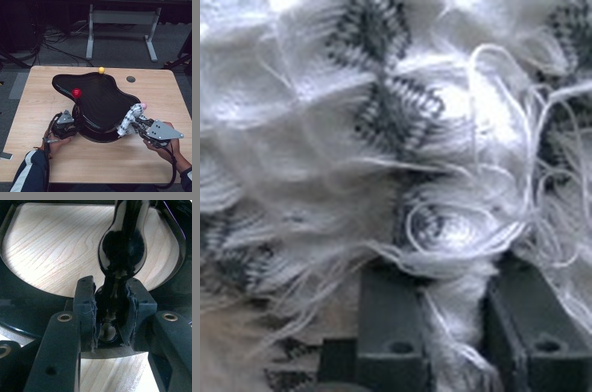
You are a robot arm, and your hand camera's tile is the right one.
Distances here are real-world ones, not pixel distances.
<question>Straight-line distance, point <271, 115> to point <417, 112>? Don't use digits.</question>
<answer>Two centimetres.</answer>
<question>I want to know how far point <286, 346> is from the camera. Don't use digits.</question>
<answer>Eleven centimetres.</answer>
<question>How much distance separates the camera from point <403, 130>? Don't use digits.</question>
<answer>Nine centimetres.</answer>
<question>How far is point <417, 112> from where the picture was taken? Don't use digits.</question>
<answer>Nine centimetres.</answer>
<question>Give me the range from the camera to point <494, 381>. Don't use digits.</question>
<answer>Nine centimetres.</answer>
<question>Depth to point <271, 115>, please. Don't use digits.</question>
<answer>Nine centimetres.</answer>
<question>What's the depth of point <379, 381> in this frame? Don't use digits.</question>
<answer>Seven centimetres.</answer>
